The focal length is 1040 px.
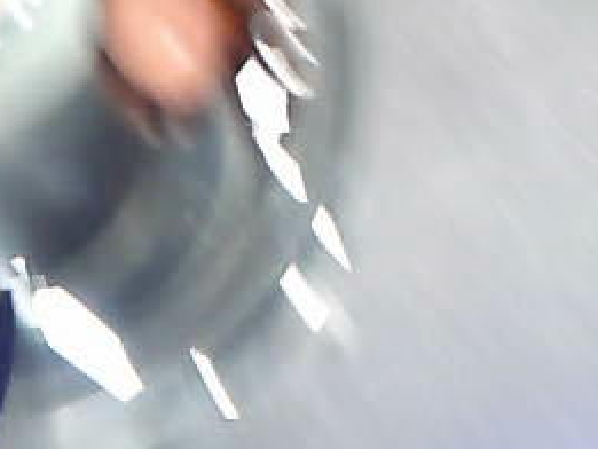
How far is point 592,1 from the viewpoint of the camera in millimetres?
515

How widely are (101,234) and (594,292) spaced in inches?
8.85

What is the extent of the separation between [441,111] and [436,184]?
3.7cm

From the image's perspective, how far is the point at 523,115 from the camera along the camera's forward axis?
1.608ft

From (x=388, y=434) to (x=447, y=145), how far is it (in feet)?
0.434

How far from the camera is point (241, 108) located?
1.301 ft

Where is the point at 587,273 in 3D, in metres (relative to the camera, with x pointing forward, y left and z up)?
(0.476, -0.132, -0.023)

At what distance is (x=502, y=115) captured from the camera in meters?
0.488

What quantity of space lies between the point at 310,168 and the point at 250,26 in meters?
0.073

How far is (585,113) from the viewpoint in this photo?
497 mm

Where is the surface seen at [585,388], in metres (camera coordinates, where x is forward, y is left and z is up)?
(0.461, -0.126, -0.072)

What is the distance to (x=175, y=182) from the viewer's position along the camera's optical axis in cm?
39.4

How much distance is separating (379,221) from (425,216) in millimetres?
22

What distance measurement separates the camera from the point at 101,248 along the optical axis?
0.388 metres

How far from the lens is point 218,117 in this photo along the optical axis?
39.8cm

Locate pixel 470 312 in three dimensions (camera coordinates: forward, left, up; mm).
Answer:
(459, -75, -39)

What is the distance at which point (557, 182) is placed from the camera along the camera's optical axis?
19.08 inches
